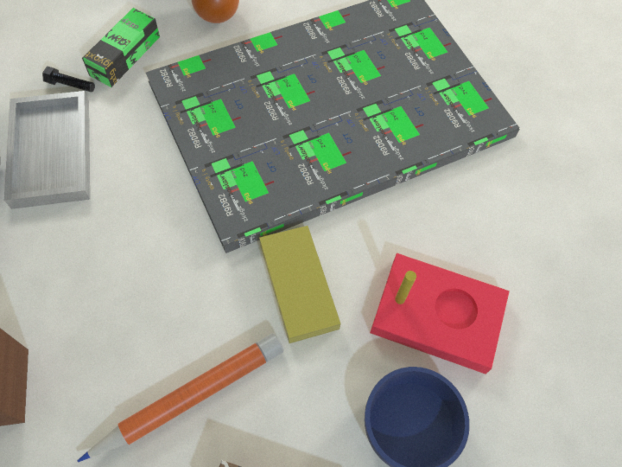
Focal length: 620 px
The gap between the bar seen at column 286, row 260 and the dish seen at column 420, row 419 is 1.8 in.
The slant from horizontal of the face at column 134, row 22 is 0 degrees.
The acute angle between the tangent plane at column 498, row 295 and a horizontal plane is 0 degrees.
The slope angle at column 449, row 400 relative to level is 80 degrees.
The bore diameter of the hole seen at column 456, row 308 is 1.1 in.
